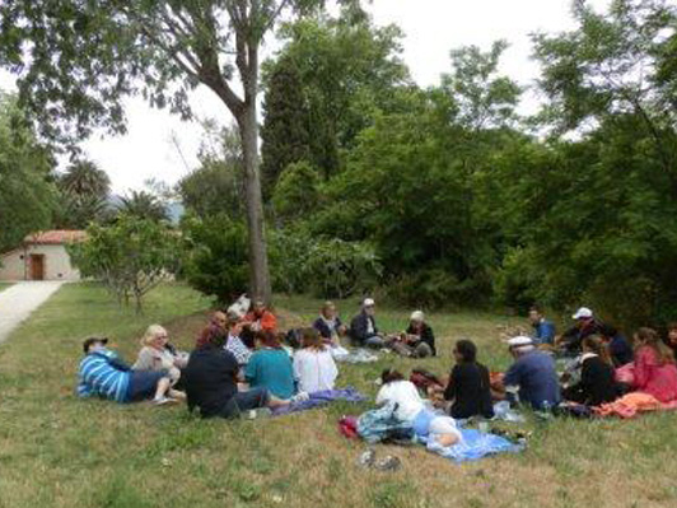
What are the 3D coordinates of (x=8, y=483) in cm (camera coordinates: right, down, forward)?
(-272, 188, 678)

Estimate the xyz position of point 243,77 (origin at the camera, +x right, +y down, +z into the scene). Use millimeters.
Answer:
(-2028, -3783, 17752)

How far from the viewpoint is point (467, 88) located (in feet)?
103

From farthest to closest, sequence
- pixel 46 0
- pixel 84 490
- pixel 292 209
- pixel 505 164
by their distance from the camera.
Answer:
1. pixel 292 209
2. pixel 505 164
3. pixel 46 0
4. pixel 84 490

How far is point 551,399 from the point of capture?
30.7ft

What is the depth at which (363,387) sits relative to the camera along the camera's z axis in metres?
11.2

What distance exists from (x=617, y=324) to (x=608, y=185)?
11.3 ft

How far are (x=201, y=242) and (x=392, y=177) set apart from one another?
354 inches

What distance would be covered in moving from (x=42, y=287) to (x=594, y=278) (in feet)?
133

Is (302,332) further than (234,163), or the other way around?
(234,163)

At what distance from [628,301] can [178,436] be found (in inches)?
470

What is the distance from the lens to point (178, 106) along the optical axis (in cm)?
1633

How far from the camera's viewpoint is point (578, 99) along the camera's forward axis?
1605 centimetres

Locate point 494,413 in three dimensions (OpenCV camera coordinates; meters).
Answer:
(1.69, 1.73, 9.08)

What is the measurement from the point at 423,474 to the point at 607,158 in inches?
427

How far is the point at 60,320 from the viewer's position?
23376mm

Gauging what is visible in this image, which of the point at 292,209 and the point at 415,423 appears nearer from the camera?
the point at 415,423

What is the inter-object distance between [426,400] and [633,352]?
3.64m

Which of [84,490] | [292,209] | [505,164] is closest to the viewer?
[84,490]

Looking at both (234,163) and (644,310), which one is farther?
(234,163)

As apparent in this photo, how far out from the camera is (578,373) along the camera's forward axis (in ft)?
35.8

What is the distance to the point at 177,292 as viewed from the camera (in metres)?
38.5

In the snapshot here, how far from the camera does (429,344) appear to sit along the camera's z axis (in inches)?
586
